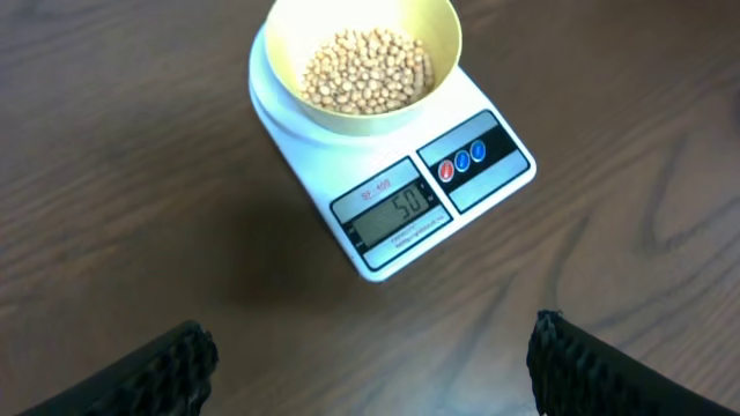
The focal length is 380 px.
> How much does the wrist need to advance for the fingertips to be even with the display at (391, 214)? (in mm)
159 mm
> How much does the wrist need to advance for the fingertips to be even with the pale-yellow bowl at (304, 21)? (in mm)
216 mm
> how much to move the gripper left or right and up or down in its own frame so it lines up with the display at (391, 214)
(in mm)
13 mm right and 45 mm down
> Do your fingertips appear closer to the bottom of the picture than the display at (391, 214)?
yes
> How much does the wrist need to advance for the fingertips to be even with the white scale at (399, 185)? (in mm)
172 mm
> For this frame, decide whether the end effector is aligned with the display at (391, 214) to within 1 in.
no
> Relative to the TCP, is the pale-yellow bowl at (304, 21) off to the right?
no
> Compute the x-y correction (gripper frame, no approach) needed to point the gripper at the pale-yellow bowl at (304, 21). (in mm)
47 mm left and 75 mm up
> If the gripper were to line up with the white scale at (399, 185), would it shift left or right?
right
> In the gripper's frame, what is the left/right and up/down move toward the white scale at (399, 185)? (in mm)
19 mm right and 29 mm down
